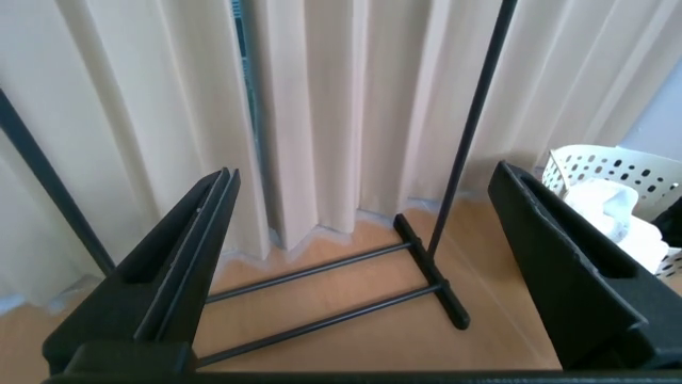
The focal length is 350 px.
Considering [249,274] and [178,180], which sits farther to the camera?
[249,274]

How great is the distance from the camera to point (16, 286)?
87.0 cm

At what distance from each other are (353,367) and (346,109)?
61.5cm

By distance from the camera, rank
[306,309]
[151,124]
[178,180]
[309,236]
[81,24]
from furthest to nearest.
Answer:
[309,236] > [306,309] > [178,180] > [151,124] > [81,24]

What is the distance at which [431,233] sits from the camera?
116.0cm

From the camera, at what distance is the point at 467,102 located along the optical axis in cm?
96.0

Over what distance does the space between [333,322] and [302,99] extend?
0.570m

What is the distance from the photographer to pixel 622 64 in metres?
1.086

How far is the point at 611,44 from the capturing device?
3.302 ft

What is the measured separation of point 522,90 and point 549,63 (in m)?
0.098

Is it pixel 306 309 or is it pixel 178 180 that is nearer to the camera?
pixel 178 180

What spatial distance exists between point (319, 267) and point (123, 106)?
25.77 inches

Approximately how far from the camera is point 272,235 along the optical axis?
1039mm

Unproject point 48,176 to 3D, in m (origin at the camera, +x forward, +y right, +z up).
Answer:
(0.496, -0.418, 0.020)

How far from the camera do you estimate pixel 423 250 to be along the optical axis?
1063mm

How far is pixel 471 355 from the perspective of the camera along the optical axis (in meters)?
0.864

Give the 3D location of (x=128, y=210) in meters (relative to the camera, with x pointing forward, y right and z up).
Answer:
(0.841, -0.511, -0.048)

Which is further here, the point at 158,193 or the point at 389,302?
the point at 389,302

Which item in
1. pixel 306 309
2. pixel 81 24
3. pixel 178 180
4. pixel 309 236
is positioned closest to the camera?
pixel 81 24

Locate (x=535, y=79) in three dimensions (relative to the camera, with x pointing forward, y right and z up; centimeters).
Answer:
(96.8, 55.2, 31.2)

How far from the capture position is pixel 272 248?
3.632ft

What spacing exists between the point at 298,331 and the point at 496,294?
566 millimetres

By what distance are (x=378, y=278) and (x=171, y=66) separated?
2.486 ft
